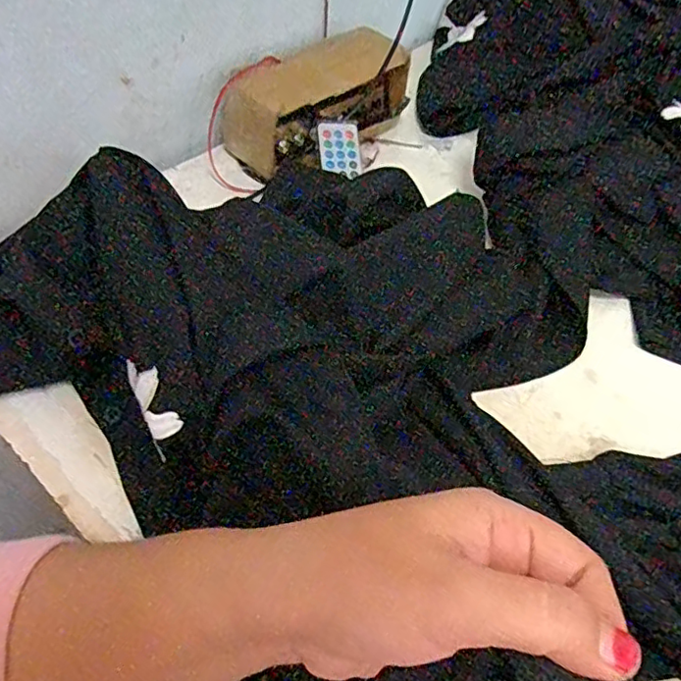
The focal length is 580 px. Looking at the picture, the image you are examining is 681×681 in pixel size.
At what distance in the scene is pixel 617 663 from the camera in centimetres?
16.4

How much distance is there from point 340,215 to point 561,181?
23.8 centimetres

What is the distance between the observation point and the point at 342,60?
55.7 centimetres

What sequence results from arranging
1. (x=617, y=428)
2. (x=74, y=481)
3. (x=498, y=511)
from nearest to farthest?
1. (x=498, y=511)
2. (x=74, y=481)
3. (x=617, y=428)

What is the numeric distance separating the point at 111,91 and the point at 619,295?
451 mm

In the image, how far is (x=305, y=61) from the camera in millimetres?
540

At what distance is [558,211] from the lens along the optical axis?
0.510 m

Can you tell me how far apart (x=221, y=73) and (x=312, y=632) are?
1.631 ft

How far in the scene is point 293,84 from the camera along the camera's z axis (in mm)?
514

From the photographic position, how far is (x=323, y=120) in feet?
1.794

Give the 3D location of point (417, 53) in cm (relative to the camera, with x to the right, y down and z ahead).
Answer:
(9.6, -35.7, 72.6)

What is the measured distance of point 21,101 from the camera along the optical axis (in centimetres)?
42.2

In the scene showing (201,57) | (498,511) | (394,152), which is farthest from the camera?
(394,152)

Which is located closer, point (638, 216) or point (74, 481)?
point (74, 481)

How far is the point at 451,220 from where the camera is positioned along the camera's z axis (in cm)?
43.7

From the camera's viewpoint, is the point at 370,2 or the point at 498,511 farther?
the point at 370,2

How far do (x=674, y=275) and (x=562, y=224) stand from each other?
10.2 cm

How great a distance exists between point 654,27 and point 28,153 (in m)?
0.627

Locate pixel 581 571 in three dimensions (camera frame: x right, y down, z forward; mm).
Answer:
(78, 75, 190)

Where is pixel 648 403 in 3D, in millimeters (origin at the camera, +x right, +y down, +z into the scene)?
(230, 47, 435)

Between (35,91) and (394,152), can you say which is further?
(394,152)

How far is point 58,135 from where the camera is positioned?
0.458m

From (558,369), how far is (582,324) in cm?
4.2
